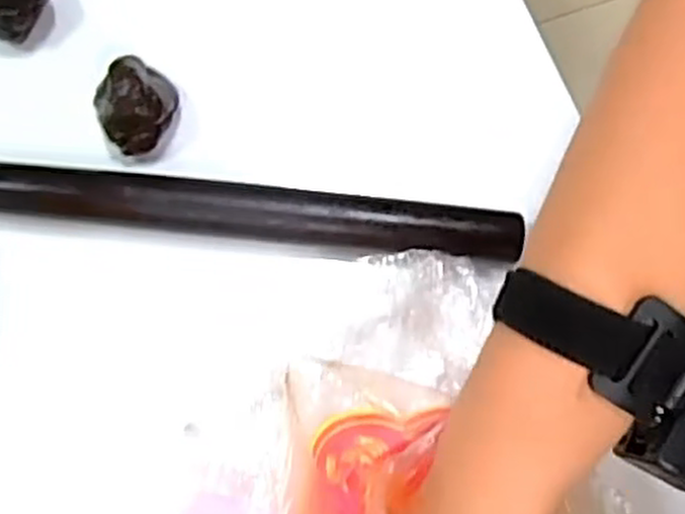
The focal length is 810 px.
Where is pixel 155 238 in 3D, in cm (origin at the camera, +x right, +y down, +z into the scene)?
(-9.2, -0.9, 39.6)

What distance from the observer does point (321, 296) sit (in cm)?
38.9

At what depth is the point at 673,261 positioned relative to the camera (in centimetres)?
25.8

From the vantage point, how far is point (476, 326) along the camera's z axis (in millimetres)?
392

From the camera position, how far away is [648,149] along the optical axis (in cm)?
25.5

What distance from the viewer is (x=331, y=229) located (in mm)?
383

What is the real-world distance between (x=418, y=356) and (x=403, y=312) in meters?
0.02

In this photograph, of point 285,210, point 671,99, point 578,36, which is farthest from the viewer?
point 578,36

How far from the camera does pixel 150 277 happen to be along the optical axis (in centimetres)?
39.7

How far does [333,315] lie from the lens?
15.28 inches

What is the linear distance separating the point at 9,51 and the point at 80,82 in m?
0.04

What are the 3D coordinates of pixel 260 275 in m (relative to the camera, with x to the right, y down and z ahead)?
(-0.040, 0.009, 0.392)

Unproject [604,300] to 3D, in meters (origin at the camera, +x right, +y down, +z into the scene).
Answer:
(0.082, 0.013, 0.257)

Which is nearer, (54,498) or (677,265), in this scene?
(677,265)

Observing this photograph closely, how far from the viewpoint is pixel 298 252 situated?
0.39 metres

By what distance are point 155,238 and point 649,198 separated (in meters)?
0.23

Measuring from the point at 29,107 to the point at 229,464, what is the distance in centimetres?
21.0

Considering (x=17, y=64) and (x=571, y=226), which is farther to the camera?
(x=17, y=64)

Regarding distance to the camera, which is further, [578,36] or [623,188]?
[578,36]

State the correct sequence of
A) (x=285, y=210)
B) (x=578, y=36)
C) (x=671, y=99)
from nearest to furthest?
(x=671, y=99), (x=285, y=210), (x=578, y=36)

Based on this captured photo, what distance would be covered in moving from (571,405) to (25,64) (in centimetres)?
32.2

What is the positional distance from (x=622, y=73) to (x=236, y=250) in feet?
0.67

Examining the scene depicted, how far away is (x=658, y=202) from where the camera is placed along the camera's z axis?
0.842 feet
